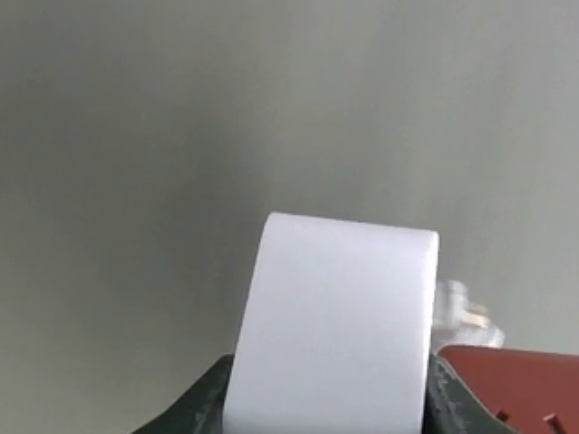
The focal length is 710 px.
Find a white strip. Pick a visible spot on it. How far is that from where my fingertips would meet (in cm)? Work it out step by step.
Where the fingertips would meet: pixel (328, 372), depth ≈ 14.9 cm
White strip: pixel (328, 378), depth ≈ 11.1 cm
Forward = object depth - fingertip depth = 11.1 - 14.9 = -3.8 cm
Right of the fingertips ≈ 0.0 cm
Down from the fingertips ≈ -0.4 cm
Total distance = √(forward² + right² + down²) = √((-3.8)² + 0.0² + (-0.4)²) = 3.8 cm
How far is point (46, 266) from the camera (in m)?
0.194
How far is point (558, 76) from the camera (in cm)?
50.7
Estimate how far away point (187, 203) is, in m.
0.233
